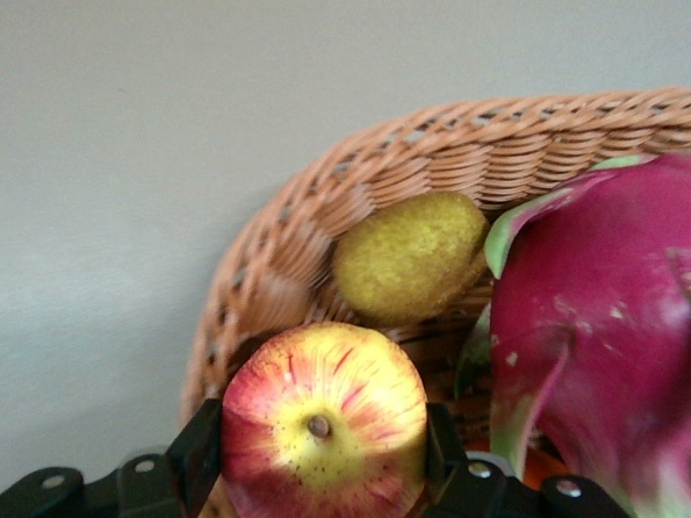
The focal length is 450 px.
Which lies at a shorter distance from the camera: the point at column 389, row 78 or the point at column 669, row 151? Reply in plain English.
The point at column 669, row 151 sits closer.
At which pixel can you see a dragon fruit, and how far away, in cm?
column 610, row 322, 14.1 cm
Give the depth of the point at column 462, row 423 relative to the camera. Reply in plain English.
Looks like 22.4 cm.
At which pixel can you see an apple, and how far away, in cm?
column 323, row 427, 13.0 cm
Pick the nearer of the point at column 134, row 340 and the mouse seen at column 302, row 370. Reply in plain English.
I can't answer that: there isn't a mouse in the photo.
